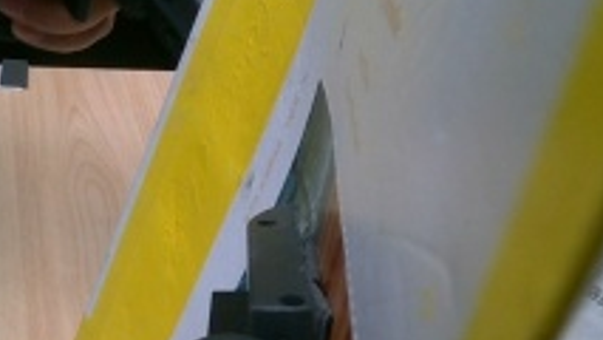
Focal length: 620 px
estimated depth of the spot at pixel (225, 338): 71mm.
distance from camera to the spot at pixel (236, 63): 149mm.
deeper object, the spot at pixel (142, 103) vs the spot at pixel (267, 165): The spot at pixel (142, 103).
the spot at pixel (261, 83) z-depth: 140mm.
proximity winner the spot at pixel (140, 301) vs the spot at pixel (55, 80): The spot at pixel (140, 301).
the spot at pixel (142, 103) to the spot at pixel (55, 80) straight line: 74mm.
